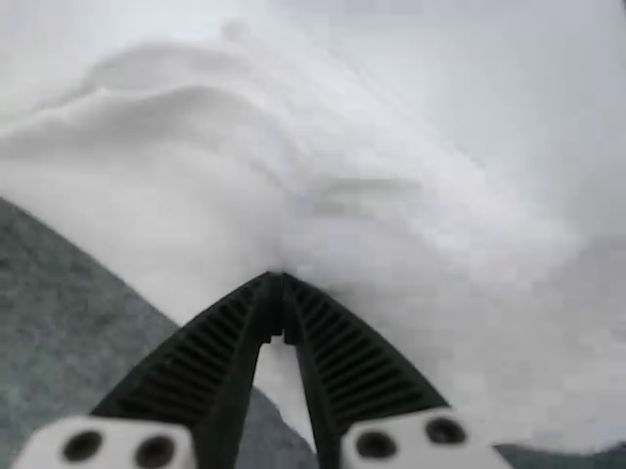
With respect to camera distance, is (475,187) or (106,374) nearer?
(475,187)

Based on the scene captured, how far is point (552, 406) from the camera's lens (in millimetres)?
148

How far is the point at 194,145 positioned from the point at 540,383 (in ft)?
0.427

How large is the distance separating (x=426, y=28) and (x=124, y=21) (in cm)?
7.1

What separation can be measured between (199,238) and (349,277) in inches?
1.84

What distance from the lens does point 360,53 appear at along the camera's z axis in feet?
0.348

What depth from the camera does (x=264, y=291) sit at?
121 millimetres

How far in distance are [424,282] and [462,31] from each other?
68mm

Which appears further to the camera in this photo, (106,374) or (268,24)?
(106,374)

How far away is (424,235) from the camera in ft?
0.408

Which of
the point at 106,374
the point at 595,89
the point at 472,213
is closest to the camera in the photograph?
the point at 595,89

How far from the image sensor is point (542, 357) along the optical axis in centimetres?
13.8

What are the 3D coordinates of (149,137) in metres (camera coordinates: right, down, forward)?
(-0.043, -0.025, 0.121)

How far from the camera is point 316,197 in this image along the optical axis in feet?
0.407

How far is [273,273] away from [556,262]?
0.261ft

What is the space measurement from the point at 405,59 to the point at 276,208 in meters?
0.052

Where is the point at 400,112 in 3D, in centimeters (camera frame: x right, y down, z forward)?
(2.3, -2.9, 11.2)

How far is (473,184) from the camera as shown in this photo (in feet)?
0.381

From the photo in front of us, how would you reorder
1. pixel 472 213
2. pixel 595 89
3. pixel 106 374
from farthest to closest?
pixel 106 374 → pixel 472 213 → pixel 595 89

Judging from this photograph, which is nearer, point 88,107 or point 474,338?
point 88,107

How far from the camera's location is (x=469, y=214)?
0.120m

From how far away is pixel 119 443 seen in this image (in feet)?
0.235

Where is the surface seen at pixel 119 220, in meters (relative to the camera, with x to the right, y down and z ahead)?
(-0.055, -0.003, 0.129)
